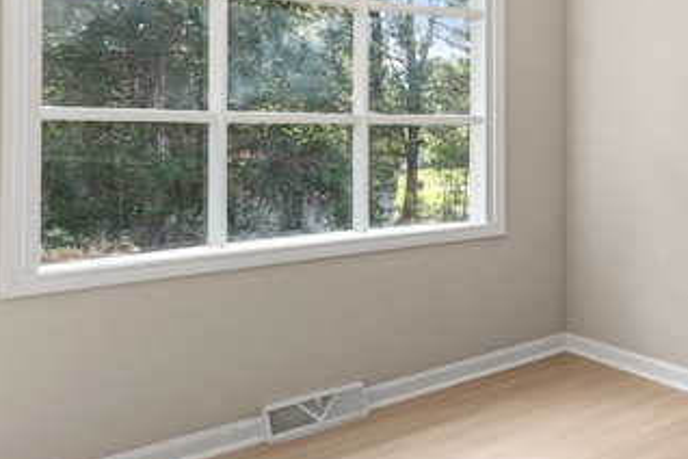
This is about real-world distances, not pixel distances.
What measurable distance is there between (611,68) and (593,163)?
1.58 feet

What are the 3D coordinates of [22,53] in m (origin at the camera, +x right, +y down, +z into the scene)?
(-0.95, -0.55, 2.30)

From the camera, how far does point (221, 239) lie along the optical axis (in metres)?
2.76

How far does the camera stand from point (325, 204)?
118 inches

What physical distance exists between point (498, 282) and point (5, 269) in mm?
1992

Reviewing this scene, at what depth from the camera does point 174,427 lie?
8.77 ft

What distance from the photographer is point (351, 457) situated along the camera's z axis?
2.62 m

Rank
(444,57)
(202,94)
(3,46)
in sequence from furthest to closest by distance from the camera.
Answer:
(444,57), (202,94), (3,46)

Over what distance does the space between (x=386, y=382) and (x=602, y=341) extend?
1124 millimetres

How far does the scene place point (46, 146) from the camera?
96.8 inches

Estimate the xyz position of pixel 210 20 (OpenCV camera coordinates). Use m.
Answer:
(-0.48, -0.78, 2.66)

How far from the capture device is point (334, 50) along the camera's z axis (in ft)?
9.60

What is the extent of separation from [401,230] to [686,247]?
1.26 meters

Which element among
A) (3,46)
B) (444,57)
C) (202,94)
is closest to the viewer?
(3,46)

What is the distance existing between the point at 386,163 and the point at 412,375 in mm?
924

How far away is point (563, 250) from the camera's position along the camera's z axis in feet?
11.6

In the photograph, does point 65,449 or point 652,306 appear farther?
point 652,306

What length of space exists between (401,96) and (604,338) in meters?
1.55

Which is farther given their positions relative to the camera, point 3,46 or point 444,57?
point 444,57

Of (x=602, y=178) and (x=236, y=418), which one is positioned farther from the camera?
(x=602, y=178)

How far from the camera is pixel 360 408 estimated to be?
9.69ft

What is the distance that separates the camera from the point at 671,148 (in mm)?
2898

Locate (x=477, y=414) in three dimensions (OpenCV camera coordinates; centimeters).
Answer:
(55, 74, 290)
